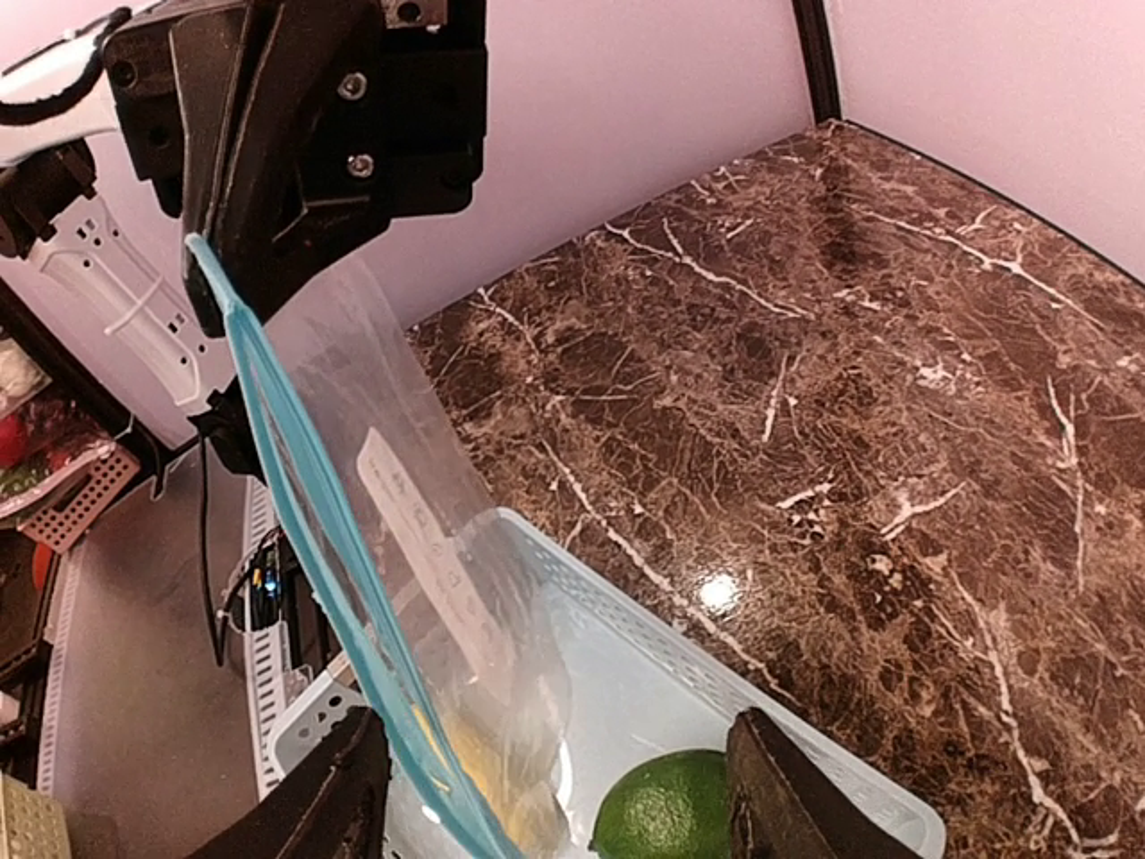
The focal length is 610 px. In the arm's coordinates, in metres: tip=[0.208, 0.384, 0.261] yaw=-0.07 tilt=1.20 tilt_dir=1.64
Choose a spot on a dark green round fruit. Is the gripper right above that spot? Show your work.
Dark green round fruit: at (671, 809)
Going straight down, the gripper lands at: (702, 821)
Offset right in the image ≈ -0.014 m
Offset up in the image ≈ 0.007 m
Image right, in the arm's axes = (cos(yaw), sin(yaw)) = (cos(-0.07), sin(-0.07)) = (0.998, -0.070)
Image up, in the arm's axes = (-sin(yaw), cos(yaw)) = (0.070, 0.998)
Move = offset right * image right + offset up * image up = -0.014 * (0.998, -0.070) + 0.007 * (0.070, 0.998) = (-0.013, 0.008) m
Goal = tip + move = (0.208, 0.384) + (-0.013, 0.008) = (0.195, 0.392) m
Distance to move = sqrt((-0.013)^2 + 0.008^2) = 0.015 m
Lined up (within 0.02 m)? 0.015 < 0.02, so yes
